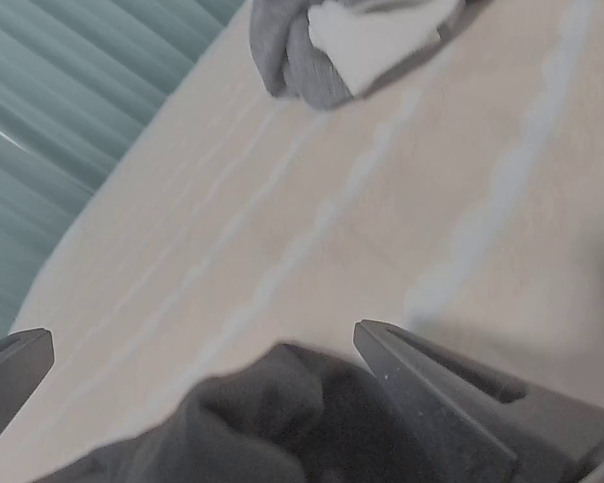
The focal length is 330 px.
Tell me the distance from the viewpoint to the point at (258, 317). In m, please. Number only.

0.188

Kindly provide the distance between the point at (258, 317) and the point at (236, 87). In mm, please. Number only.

378

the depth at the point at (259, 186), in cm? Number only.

26.1

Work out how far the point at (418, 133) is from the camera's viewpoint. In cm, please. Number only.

17.3

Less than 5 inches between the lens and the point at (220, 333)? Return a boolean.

false

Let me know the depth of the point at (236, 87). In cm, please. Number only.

44.7

